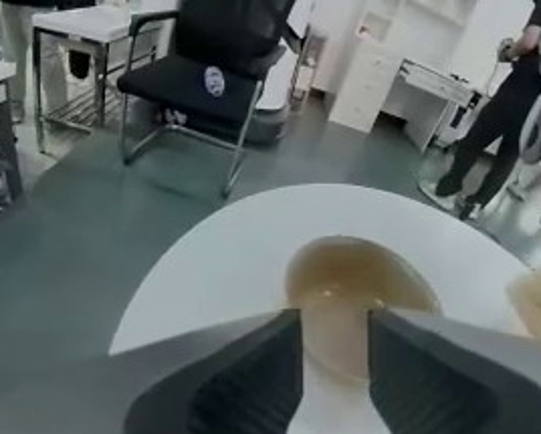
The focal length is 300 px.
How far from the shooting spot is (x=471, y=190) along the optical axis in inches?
89.16

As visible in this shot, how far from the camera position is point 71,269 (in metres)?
0.958

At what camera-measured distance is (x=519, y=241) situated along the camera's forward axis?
5.962 ft

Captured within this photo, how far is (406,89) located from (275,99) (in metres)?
1.950

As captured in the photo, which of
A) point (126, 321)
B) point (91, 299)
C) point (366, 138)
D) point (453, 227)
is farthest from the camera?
point (366, 138)

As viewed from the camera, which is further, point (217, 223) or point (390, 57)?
point (390, 57)

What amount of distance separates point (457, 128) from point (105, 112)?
3.152 meters

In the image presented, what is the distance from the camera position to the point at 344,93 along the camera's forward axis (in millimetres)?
2338

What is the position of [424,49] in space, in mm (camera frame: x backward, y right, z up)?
(-2385, 1454, 1614)

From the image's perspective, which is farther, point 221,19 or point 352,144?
point 352,144

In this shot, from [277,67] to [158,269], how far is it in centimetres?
150.2

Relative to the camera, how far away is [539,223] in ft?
7.051

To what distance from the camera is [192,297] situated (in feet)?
0.744

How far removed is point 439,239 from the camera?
357mm

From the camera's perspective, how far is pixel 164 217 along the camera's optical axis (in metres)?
1.237

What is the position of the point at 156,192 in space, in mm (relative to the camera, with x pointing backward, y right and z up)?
(-1321, -494, 96)

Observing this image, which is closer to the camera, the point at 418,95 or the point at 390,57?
the point at 390,57

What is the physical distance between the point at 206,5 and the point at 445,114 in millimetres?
2354

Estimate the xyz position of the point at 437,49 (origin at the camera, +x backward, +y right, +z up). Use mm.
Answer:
(-2366, 1585, 1625)

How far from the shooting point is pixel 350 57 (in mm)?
2335

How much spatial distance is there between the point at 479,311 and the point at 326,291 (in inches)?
7.36

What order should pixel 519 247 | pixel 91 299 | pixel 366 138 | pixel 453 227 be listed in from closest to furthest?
pixel 453 227
pixel 91 299
pixel 519 247
pixel 366 138

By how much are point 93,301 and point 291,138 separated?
1549mm
